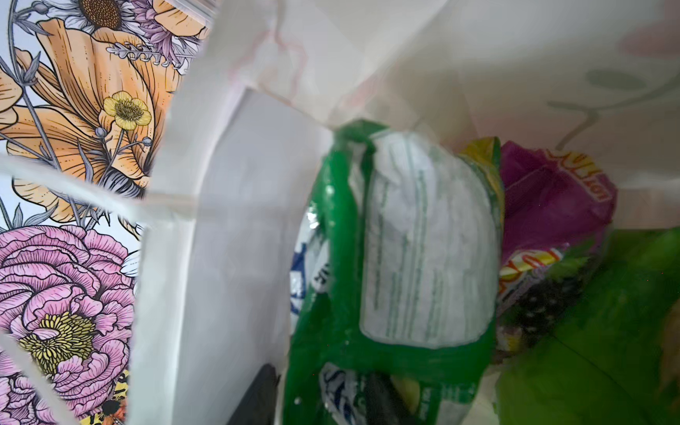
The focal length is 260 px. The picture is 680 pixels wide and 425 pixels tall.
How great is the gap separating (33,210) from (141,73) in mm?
266

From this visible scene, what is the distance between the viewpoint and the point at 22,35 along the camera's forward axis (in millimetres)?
349

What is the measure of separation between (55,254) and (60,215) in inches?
2.34

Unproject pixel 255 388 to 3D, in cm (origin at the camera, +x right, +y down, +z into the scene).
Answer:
(-2.5, 4.9, 7.3)

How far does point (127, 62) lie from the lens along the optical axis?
0.44 m

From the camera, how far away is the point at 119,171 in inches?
16.97

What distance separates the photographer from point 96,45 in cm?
40.7

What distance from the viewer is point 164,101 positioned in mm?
478

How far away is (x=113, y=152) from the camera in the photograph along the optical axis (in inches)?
16.69

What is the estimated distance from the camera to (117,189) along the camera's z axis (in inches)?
16.91

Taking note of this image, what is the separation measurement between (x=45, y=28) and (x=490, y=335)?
24.58 inches

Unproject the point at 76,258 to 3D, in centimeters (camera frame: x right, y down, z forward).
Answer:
(-43.3, 6.9, 39.2)

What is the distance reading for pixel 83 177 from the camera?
396 mm

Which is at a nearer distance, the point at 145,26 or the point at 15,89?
the point at 15,89

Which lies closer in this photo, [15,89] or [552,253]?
[552,253]

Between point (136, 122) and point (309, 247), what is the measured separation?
536 mm

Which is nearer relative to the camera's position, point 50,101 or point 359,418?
point 359,418
